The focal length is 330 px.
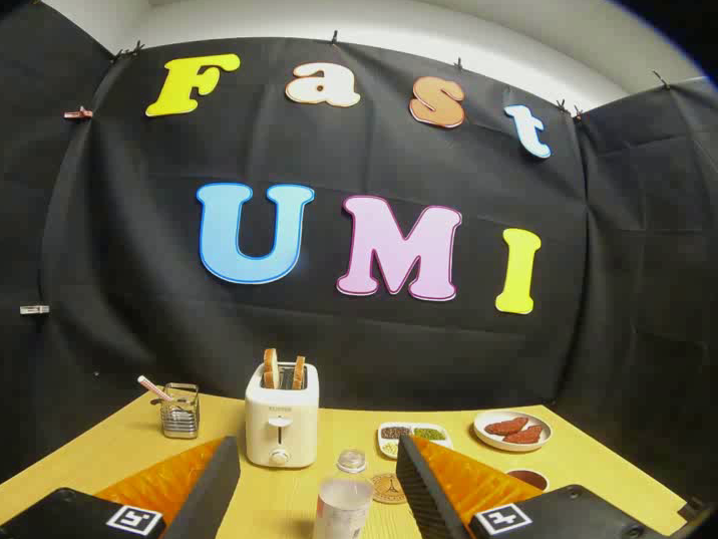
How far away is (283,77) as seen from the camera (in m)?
0.904

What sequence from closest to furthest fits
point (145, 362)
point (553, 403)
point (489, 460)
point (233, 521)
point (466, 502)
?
point (466, 502) < point (233, 521) < point (489, 460) < point (145, 362) < point (553, 403)

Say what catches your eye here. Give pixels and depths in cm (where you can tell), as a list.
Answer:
- pale bottle (342, 514): 23.5 cm
- small bowl (528, 479)
- round brown coaster (388, 488): 41.6 cm
- glass holder (178, 409)
- white toaster (281, 418): 43.8 cm
- small clear cup (352, 461)

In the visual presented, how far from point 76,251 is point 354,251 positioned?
0.837m

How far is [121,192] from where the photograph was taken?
2.508 feet

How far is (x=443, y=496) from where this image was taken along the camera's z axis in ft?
0.258

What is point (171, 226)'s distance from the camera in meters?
0.794

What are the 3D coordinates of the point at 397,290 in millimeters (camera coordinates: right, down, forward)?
(107, 65, 900)

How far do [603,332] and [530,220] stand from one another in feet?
1.858

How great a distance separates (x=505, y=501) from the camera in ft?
0.228

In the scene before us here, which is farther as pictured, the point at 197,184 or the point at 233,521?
the point at 197,184

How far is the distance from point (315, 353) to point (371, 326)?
0.174 meters

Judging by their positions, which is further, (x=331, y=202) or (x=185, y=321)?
(x=331, y=202)

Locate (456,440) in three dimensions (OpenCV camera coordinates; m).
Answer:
(0.230, 0.424, 0.616)

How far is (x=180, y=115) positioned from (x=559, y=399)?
180.8 centimetres

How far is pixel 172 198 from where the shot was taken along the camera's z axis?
0.802 m

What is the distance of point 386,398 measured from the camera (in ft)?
2.873

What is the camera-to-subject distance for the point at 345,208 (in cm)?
89.7
